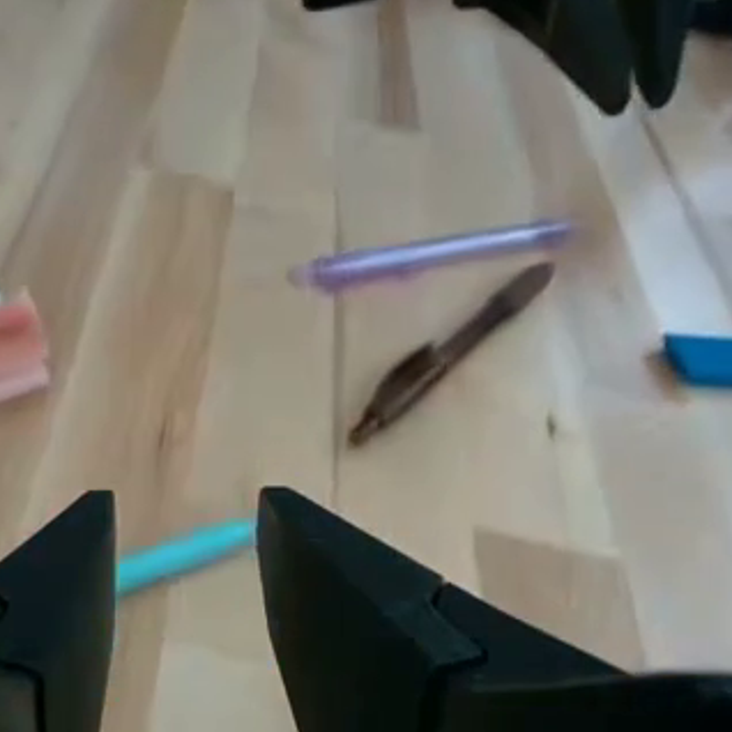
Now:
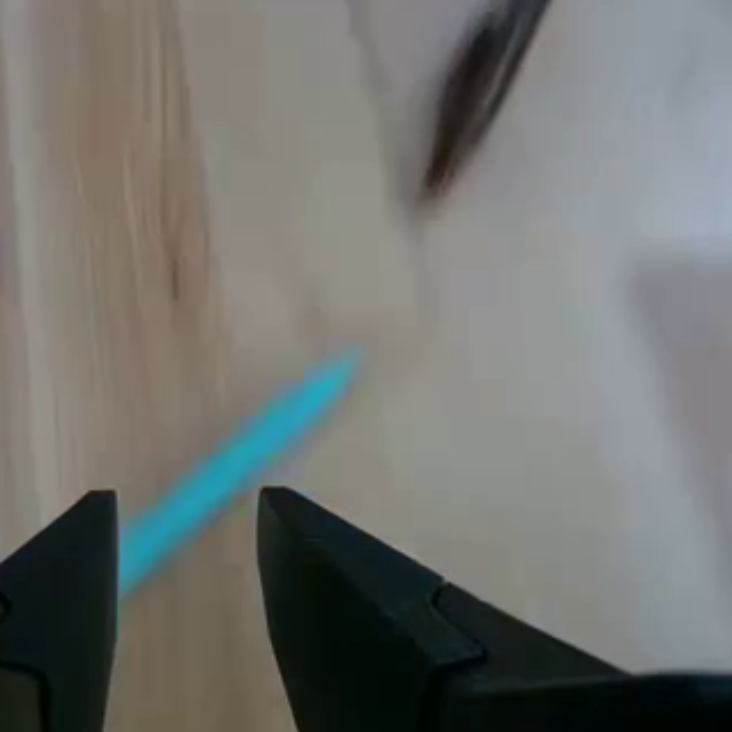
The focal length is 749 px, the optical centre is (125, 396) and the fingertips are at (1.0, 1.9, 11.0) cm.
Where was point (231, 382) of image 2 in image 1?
[176, 509]
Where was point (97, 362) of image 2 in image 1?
[91, 467]
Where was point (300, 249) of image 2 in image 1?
[254, 447]
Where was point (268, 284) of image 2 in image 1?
[224, 460]
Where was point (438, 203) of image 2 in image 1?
[355, 452]
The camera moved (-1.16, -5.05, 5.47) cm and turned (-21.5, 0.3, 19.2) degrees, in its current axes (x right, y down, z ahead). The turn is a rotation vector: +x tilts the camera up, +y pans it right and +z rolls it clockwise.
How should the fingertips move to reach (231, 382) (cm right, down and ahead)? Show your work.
Same point in image 1: (176, 509)
Lens distortion: small
With the camera's turn undone = (176, 509) rotated by (21.5, -0.3, -19.2) degrees = (160, 206)
Shift in y = 206 − 382 = -176 px
Pixels from centre = 206 − 396 = -190 px
Depth = (focal length × move down − pixels from centre × move ahead) / shift = (749 × (-5.05) − (-190) × 5.47) / (-176) = (-3782.45 − (-1039.3)) / (-176) = -2743.15 / (-176) = 15.6 cm
Right of the camera = (x − centre x) × depth / focal length = (231 − 125) × 15.6 / 749 = 2.2 cm
Down from the camera = (y − centre y) × depth / focal length = (382 − 396) × 15.6 / 749 = -0.3 cm
Offset = (right, down, depth) − fingertips = (2.2, -0.3, 15.6) − (1.0, 1.9, 11.0) = (1.2, -2.2, 4.6) cm
Between the fingers? no
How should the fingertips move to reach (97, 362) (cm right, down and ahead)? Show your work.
Same point in image 1: (91, 467)
Lens distortion: small
With the camera's turn undone = (91, 467) rotated by (21.5, -0.3, -19.2) degrees = (64, 194)
Shift in y = 194 − 362 = -168 px
Pixels from centre = 194 − 396 = -202 px
Depth = (focal length × move down − pixels from centre × move ahead) / shift = (749 × (-5.05) − (-202) × 5.47) / (-168) = (-3782.45 − (-1104.94)) / (-168) = -2677.51 / (-168) = 15.9 cm
Right of the camera = (x − centre x) × depth / focal length = (97 − 125) × 15.9 / 749 = -0.6 cm
Down from the camera = (y − centre y) × depth / focal length = (362 − 396) × 15.9 / 749 = -0.7 cm
Offset = (right, down, depth) − fingertips = (-0.6, -0.7, 15.9) − (1.0, 1.9, 11.0) = (-1.6, -2.6, 4.9) cm
Between the fingers? no
